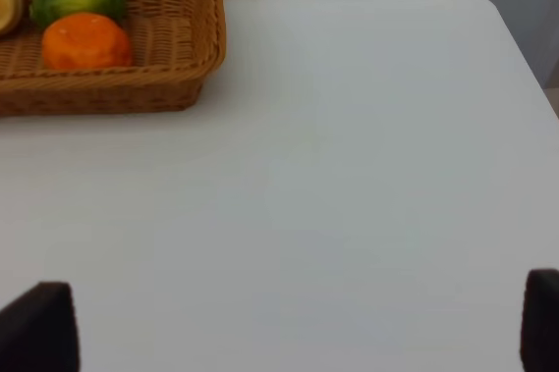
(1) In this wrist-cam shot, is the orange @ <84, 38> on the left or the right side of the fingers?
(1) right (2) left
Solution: (2)
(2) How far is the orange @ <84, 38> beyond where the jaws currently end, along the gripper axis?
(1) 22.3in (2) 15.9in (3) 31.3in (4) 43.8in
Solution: (2)
